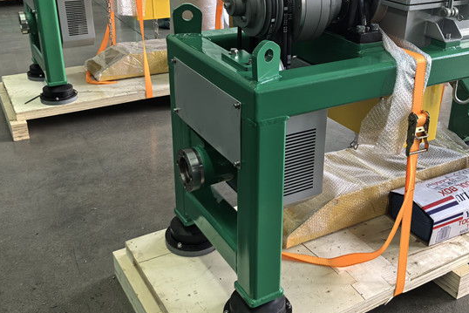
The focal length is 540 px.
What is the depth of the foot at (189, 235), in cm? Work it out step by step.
Opposite edges: (166, 228), (213, 251)
Real span ≈ 21.2 cm
Span in the image = √((213 − 166)² + (251 − 228)²) = 52 px
Distance from the camera = focal length × real span ÷ span in the image = 540 × 21.2 ÷ 52 = 220.2 cm
